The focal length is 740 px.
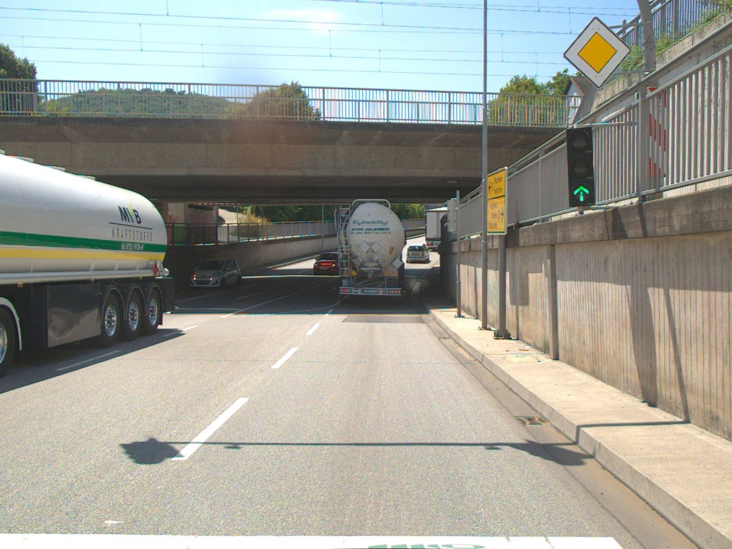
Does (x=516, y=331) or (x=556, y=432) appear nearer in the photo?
(x=556, y=432)

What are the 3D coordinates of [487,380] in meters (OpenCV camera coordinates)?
(1.79, 1.50, 10.87)

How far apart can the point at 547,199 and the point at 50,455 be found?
9027 millimetres

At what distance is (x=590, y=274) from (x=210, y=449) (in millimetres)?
5782

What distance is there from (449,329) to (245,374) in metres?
8.33

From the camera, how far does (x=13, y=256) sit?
35.9 feet

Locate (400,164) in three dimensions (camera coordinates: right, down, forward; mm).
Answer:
(1445, -4308, 30377)

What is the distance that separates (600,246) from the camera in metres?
9.48

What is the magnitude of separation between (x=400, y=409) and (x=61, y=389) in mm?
4731

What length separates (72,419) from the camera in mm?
7989

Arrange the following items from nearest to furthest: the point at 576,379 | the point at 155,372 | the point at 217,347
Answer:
the point at 576,379 → the point at 155,372 → the point at 217,347

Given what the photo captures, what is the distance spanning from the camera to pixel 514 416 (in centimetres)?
820

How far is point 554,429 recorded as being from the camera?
7.44 meters

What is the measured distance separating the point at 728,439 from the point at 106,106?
2425cm

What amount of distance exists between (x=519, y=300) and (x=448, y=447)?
883 cm

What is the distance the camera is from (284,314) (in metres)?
24.8

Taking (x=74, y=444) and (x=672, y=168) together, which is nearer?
(x=74, y=444)

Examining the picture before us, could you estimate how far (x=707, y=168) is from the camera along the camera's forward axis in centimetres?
669

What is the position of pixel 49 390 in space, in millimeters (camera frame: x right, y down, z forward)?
(-4235, 1473, 10012)

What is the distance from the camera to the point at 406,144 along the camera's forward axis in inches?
1174

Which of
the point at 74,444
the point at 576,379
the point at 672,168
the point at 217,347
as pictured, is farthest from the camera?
the point at 217,347

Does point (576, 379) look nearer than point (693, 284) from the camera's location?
No

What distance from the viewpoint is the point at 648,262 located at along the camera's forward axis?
25.9 feet
